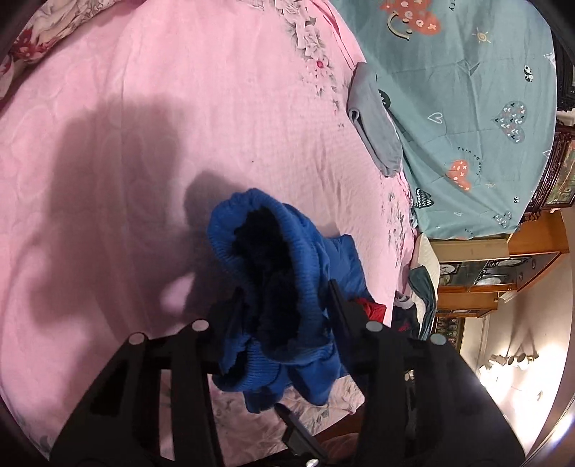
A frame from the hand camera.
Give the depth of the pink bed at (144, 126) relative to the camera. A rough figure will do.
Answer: About 11 cm.
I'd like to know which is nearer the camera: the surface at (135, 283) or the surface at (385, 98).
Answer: The surface at (135, 283).
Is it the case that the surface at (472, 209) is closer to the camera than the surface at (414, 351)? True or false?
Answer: False.
